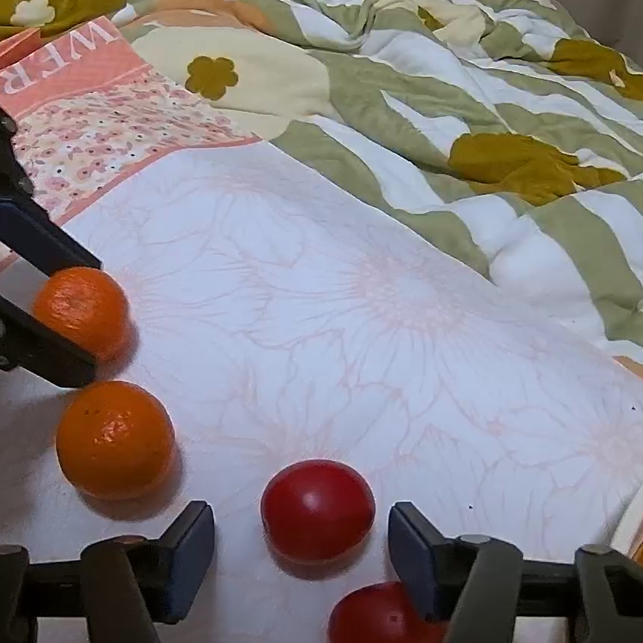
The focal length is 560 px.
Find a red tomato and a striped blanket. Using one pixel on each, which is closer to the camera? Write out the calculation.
Red tomato: pixel (316, 507), depth ≈ 15.2 cm
Striped blanket: pixel (454, 104), depth ≈ 60.8 cm
Compare the depths: 15.2 < 60.8
Closer: red tomato
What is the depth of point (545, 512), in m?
0.178
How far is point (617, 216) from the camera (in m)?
0.478
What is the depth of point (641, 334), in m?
0.470
